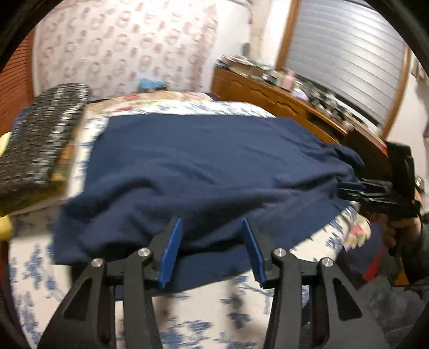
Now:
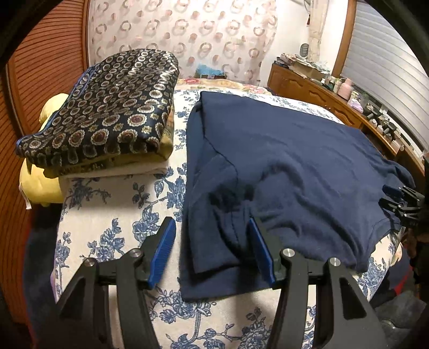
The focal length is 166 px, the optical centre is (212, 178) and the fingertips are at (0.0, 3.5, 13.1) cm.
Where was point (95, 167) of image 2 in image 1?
[23, 204]
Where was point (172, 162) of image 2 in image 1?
[70, 193]
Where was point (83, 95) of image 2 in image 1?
[15, 143]
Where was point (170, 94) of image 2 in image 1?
[68, 134]
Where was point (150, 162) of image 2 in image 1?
[53, 196]
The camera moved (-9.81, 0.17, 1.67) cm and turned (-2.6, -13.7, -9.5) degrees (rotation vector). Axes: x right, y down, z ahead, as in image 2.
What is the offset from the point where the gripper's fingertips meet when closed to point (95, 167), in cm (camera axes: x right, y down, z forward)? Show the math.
In image 1: (23, 204)
Lens distortion: too large to triangulate
Depth by eye ≈ 13.7 cm
Right of the camera ≈ -11.9 cm
Down from the camera ≈ -1.1 cm
Offset = (right, down, depth) - fingertips = (-11.9, -1.1, 13.7) - (0.0, 3.5, 13.1) = (-11.9, -4.6, 0.6) cm
Between the fingers? no
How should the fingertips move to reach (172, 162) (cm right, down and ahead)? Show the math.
In image 1: (70, 193)
Lens distortion: too large to triangulate
Depth by eye ≈ 18.2 cm
Right of the camera = (x - centre x) × depth / focal length = (172 - 212) × 18.2 / 166 = -4.4 cm
Down from the camera = (y - centre y) × depth / focal length = (162 - 178) × 18.2 / 166 = -1.8 cm
Offset = (right, down, depth) - fingertips = (-4.4, -1.8, 18.2) - (0.0, 3.5, 13.1) = (-4.4, -5.3, 5.1) cm
Between the fingers? no
